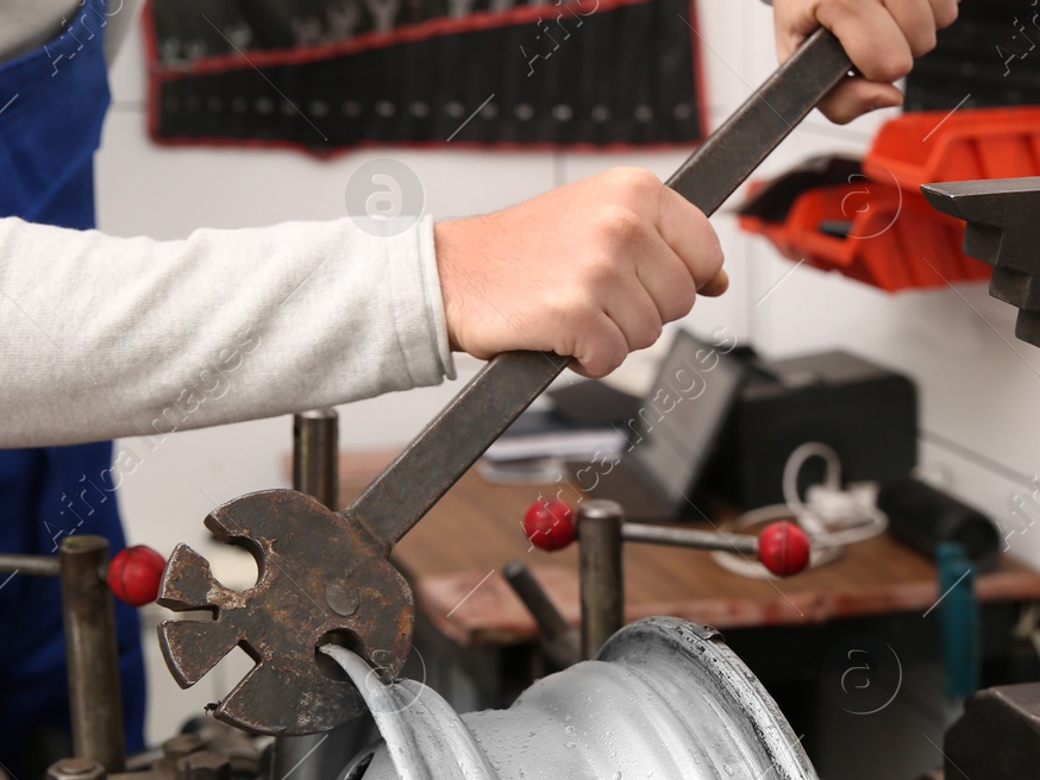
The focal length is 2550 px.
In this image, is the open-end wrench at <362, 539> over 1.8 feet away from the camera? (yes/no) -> yes
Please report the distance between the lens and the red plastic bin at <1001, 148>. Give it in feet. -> 6.6 feet
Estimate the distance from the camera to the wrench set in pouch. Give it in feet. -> 9.4 feet
